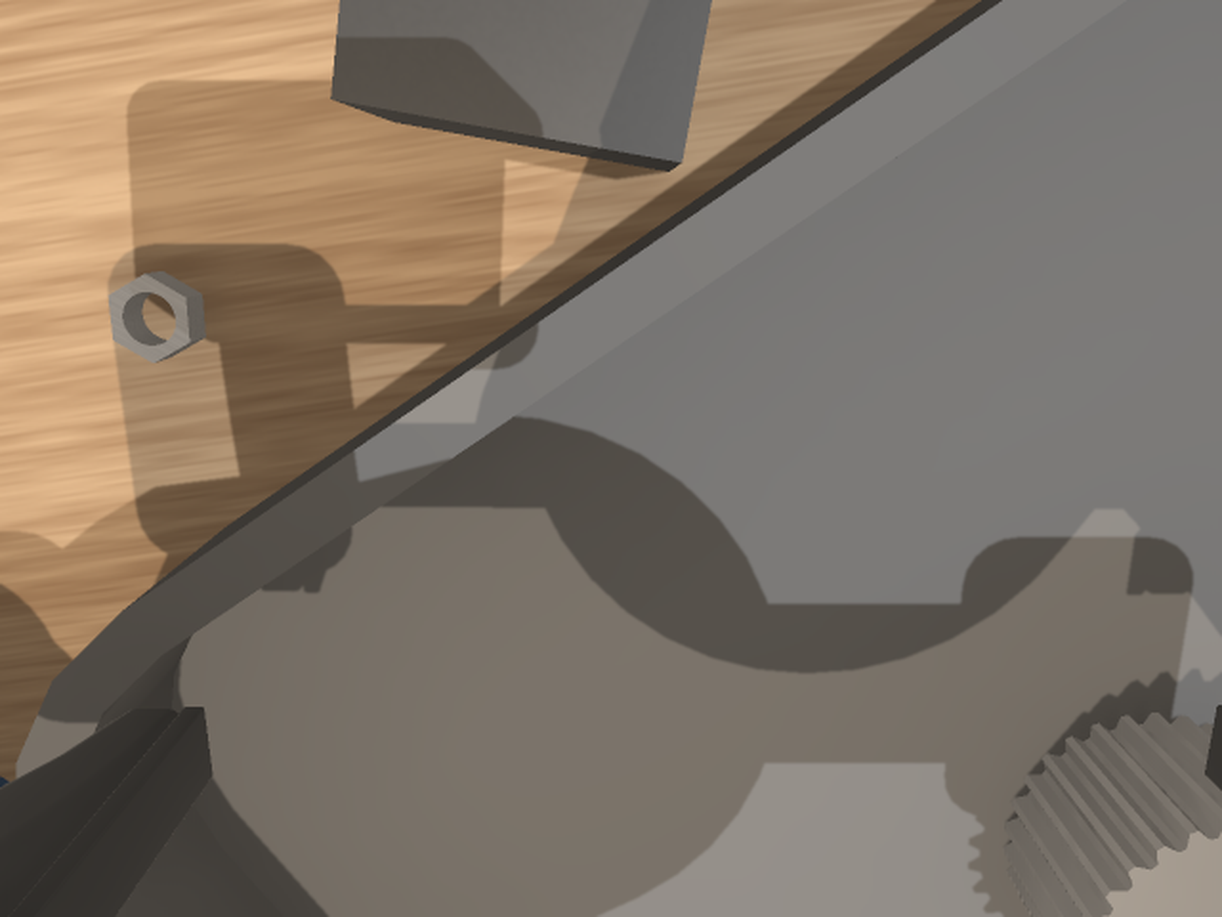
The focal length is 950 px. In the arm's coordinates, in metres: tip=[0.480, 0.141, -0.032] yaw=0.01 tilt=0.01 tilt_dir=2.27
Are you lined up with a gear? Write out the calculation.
Gear: pixel (1121, 826)
Spot straight below the gripper: (689, 623)
Offset right in the image ≈ 0.053 m
Offset up in the image ≈ -0.020 m
Image right, in the arm's axes = (cos(yaw), sin(yaw)) = (cos(0.01), sin(0.01)) = (1.000, 0.010)
Image up, in the arm's axes = (-sin(yaw), cos(yaw)) = (-0.010, 1.000)
Move = offset right * image right + offset up * image up = 0.053 * (1.000, 0.010) + (-0.020) * (-0.010, 1.000) = (0.053, -0.019) m
Goal = tip + move = (0.480, 0.141) + (0.053, -0.019) = (0.533, 0.122) m
Distance to move = sqrt(0.053^2 + (-0.019)^2) = 0.056 m
Lined up (within 0.02 m)? 0.056 >= 0.02, so no
